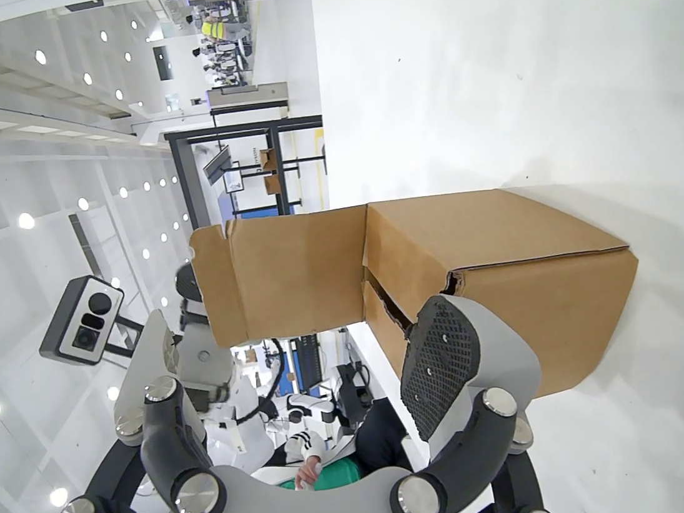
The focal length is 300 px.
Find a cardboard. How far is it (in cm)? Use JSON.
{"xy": [552, 273], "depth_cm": 10.5}
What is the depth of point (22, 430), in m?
2.885
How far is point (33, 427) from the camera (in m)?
2.996
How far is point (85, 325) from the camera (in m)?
0.228
